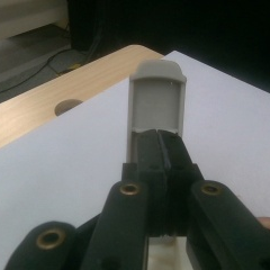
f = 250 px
- Taking the spot at (157, 191) as the reference, how far behind it is the spot at (36, 164) in depth in centimeters?
- About 19.7cm
- How much more distant than the spot at (230, 152) is the spot at (57, 54) in centimeters?
- About 147.3cm
- Along the viewing direction, how far away is the spot at (71, 120) in centimeters?
- About 33.2cm
- I want to know how far the spot at (157, 191) is from the spot at (82, 87). I need it in centimeters.
- About 37.4cm
- distance the spot at (36, 164) and the spot at (71, 120)
I need it in centimeters.
- About 8.0cm
- Please report the distance between the lens and the spot at (82, 87). I need it in centimeters.
- About 42.6cm
- If you stretched a string from the spot at (230, 152) straight to the spot at (57, 54), how long would it be in centimeters?
- About 174.0cm
